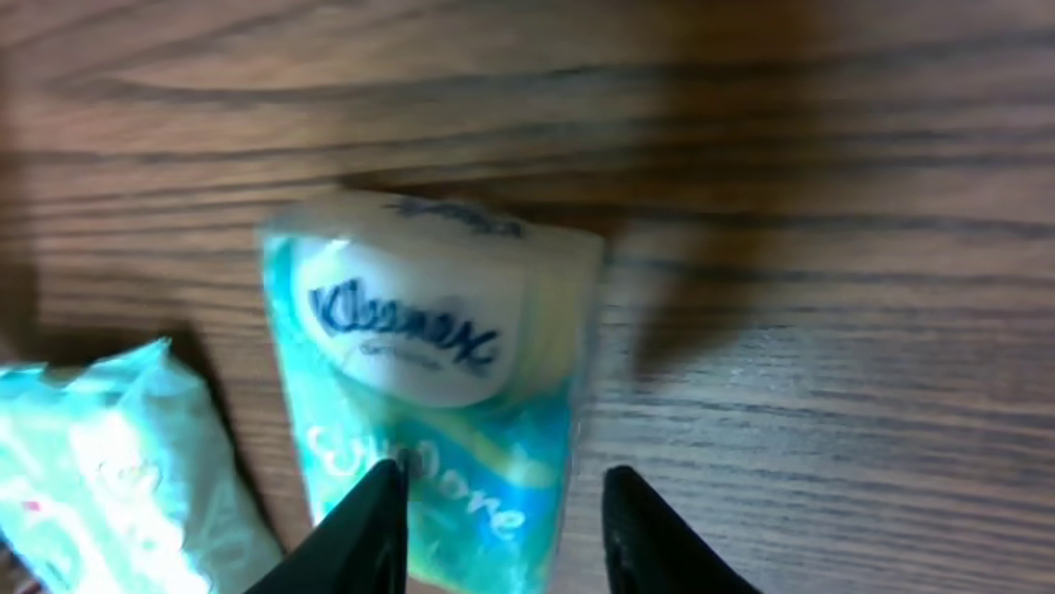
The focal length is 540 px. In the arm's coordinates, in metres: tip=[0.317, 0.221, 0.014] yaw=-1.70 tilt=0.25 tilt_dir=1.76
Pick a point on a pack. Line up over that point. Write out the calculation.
Pack: at (429, 380)
Going straight down, the gripper lands at: (521, 489)
Gap right in the image ≈ -0.014 m
Gap up in the image ≈ 0.023 m
Image right, in the arm's axes = (cos(yaw), sin(yaw)) = (cos(-1.70), sin(-1.70)) = (-0.129, -0.992)
Image up, in the arm's axes = (-sin(yaw), cos(yaw)) = (0.992, -0.129)
Move = gap right × image right + gap up × image up = -0.014 × (-0.129, -0.992) + 0.023 × (0.992, -0.129) = (0.025, 0.011) m
Goal = tip + move = (0.317, 0.221) + (0.025, 0.011) = (0.342, 0.232) m
Length of the move = √(0.025² + 0.011²) = 0.027 m
Lined up already (within 0.02 m)? 0.027 ≥ 0.02, so no
